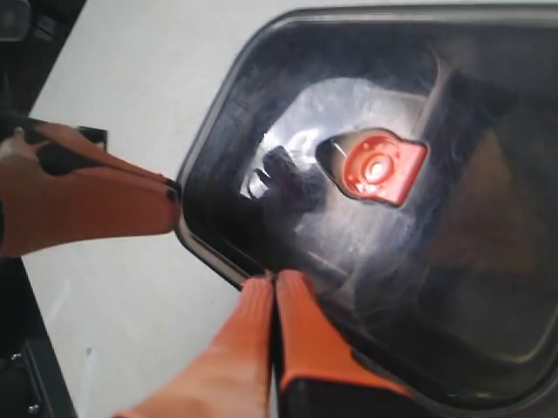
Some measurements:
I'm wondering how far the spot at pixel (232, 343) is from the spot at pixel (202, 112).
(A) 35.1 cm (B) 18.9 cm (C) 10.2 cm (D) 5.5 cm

(A)

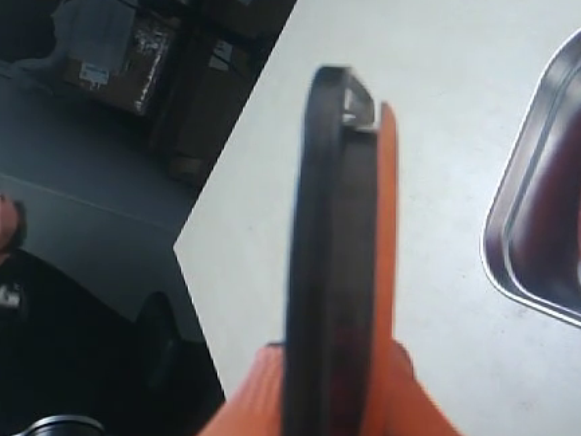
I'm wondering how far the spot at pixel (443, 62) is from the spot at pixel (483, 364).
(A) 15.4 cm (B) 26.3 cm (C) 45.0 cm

(B)

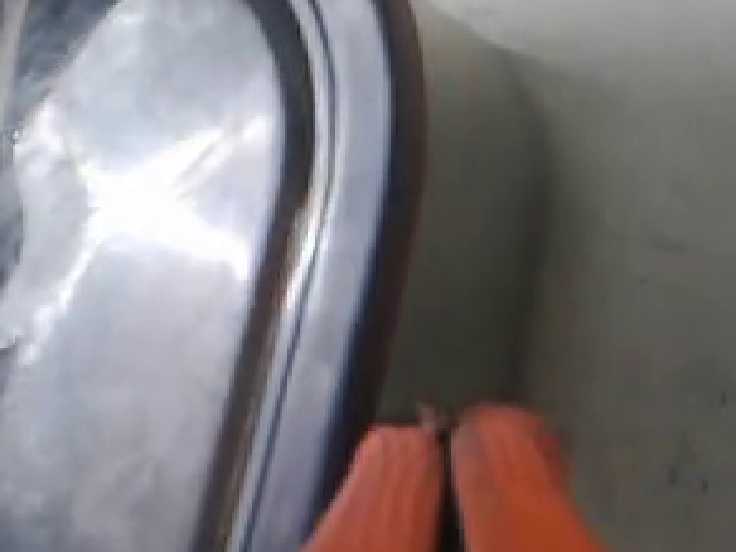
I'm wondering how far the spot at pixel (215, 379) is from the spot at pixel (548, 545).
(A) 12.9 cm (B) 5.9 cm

(B)

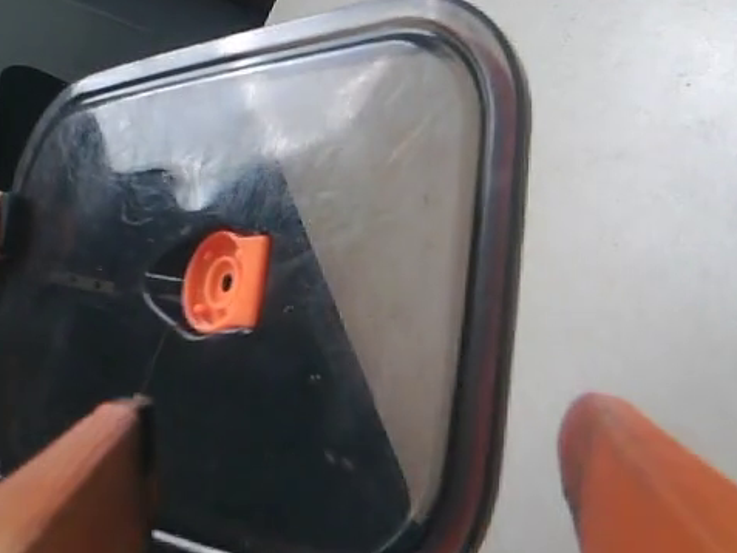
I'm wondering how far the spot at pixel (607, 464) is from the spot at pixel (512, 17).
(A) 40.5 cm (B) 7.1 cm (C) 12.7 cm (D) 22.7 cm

(A)

